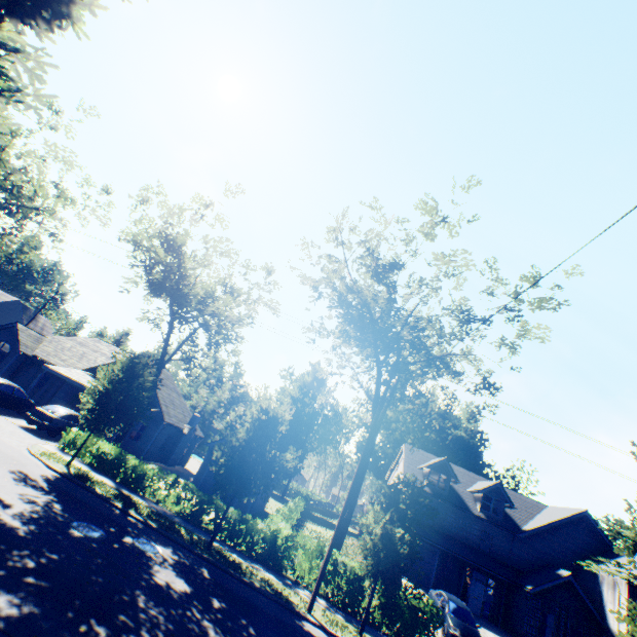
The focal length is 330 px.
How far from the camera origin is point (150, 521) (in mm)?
14172

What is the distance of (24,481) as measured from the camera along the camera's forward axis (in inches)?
476

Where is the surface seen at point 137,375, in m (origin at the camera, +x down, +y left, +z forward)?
(3.07, 9.87, 17.81)

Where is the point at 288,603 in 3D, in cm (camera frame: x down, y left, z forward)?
(1103, 118, 1285)

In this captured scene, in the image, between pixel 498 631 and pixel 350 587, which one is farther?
pixel 498 631

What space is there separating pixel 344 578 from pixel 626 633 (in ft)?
47.2

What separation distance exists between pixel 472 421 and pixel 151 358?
67969 mm

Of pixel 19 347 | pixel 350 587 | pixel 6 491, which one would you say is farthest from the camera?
pixel 19 347

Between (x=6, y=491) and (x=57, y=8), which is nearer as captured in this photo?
(x=57, y=8)

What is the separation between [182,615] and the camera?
8.78 metres

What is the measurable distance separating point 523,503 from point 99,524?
37.8 metres

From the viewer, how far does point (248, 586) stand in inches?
509

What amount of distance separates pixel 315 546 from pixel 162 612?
9485mm

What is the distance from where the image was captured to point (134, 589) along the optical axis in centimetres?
888

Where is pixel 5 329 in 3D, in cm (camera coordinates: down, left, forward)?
(100, 3029, 3152)

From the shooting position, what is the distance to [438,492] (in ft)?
102

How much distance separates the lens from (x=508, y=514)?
31318 mm

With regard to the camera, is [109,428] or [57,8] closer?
[57,8]

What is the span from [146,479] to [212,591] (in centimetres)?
939

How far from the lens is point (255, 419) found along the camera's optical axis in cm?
1579

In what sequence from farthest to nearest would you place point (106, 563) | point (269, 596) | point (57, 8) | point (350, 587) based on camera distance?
point (350, 587)
point (269, 596)
point (106, 563)
point (57, 8)

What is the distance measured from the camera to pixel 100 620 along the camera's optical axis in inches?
281

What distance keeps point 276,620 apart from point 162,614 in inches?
186
